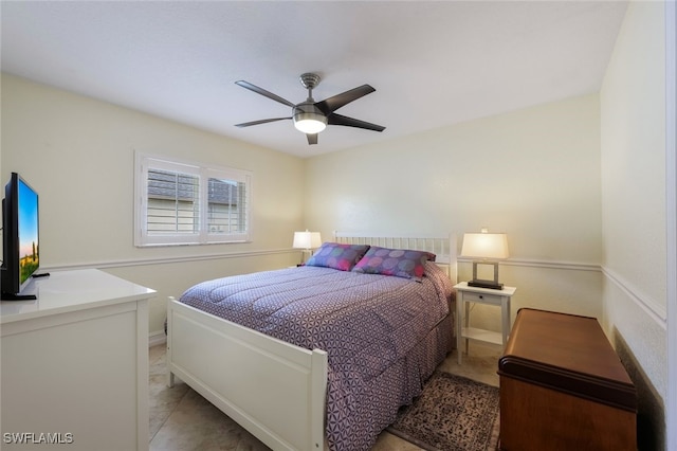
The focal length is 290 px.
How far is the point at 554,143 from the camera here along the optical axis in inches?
106

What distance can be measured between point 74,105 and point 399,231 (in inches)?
140

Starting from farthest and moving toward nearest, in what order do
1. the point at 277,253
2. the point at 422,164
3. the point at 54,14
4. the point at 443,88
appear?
the point at 277,253
the point at 422,164
the point at 443,88
the point at 54,14

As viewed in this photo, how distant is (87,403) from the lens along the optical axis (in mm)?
1070

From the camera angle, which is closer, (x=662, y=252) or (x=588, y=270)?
(x=662, y=252)

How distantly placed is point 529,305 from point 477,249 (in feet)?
2.89

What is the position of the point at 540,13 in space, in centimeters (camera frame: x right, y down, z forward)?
(112, -118, 158)

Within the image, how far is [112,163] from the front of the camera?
2762mm

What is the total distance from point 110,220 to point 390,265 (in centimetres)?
277

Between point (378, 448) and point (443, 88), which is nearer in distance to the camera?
point (378, 448)

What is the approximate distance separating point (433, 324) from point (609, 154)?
185cm

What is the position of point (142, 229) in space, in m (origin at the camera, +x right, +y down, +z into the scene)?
(-2.03, 0.04, 2.95)

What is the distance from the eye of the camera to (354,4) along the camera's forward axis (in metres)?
1.53

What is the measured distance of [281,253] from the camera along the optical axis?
14.6 ft

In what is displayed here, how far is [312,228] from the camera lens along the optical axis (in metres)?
4.70

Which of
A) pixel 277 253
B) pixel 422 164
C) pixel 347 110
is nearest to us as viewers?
pixel 347 110

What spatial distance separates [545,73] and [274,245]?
3.64m

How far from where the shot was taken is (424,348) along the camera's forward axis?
224 centimetres

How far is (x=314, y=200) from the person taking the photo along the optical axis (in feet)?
15.3

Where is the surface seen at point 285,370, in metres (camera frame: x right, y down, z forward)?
(-0.27, 0.73, 1.45)

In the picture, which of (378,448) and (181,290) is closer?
(378,448)

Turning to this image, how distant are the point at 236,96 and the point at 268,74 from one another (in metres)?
0.54

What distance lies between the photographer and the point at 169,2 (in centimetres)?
152
